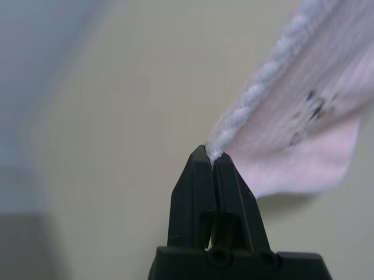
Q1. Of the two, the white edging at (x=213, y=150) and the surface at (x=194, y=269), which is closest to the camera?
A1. surface at (x=194, y=269)

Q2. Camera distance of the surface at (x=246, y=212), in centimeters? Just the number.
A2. 8.2

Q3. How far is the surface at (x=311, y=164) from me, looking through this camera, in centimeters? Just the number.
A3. 19.4

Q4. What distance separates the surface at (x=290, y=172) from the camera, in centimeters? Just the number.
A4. 19.2

